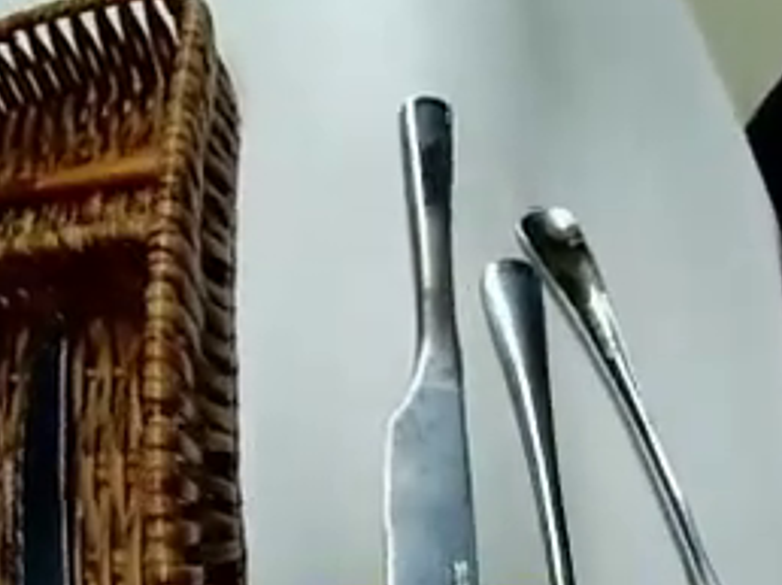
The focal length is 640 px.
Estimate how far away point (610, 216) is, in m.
0.202
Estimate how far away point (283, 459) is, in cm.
17.2
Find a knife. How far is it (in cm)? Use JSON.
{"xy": [425, 471], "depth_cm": 16.7}
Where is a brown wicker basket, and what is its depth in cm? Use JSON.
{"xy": [22, 183], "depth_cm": 19.8}
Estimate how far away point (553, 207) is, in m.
0.202
